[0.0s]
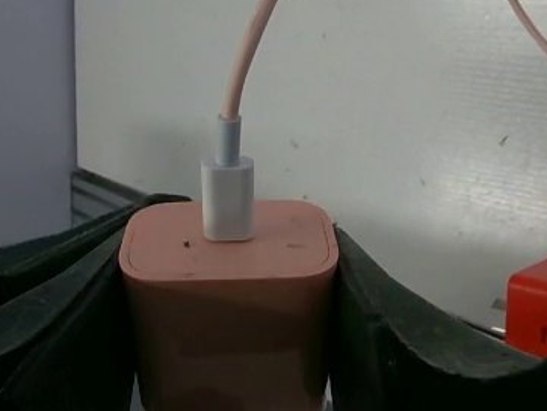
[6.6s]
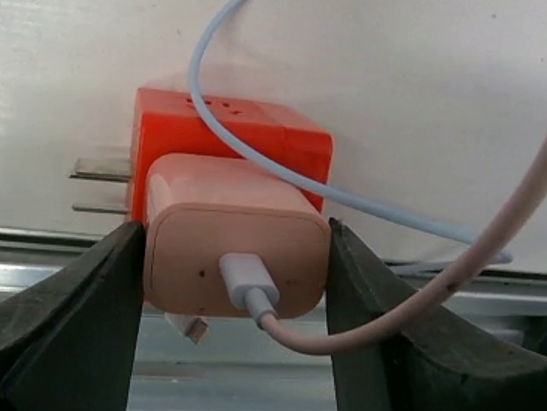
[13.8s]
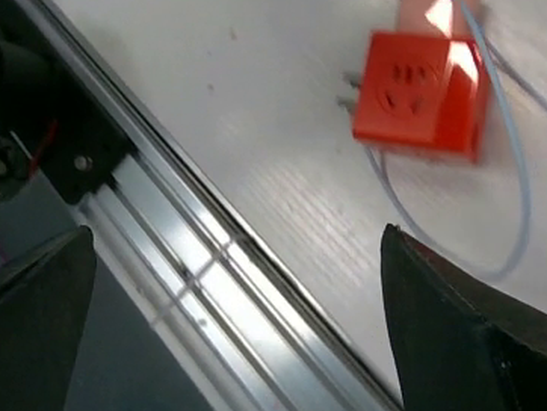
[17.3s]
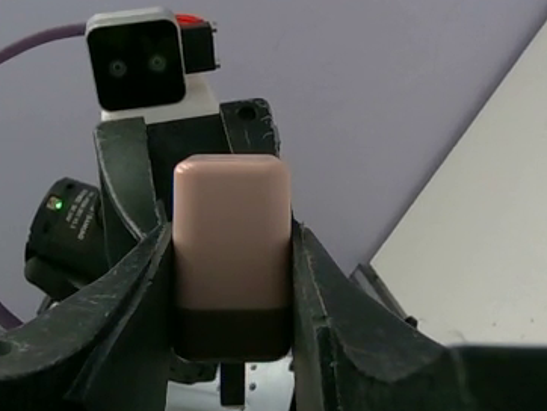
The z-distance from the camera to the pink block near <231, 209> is 129 mm.
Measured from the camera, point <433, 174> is 769 mm away.
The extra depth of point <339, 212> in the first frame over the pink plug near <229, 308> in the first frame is 313 mm.
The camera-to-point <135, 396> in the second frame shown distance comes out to 258 mm.
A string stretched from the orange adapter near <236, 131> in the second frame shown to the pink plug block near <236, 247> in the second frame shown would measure 54 mm.
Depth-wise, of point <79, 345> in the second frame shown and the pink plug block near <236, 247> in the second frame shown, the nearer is point <79, 345> in the second frame shown.
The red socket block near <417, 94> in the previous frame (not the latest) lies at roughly 297 mm from the camera.
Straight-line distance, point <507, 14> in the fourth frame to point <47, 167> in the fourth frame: 579 mm.
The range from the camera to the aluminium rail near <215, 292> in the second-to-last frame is 403 mm.
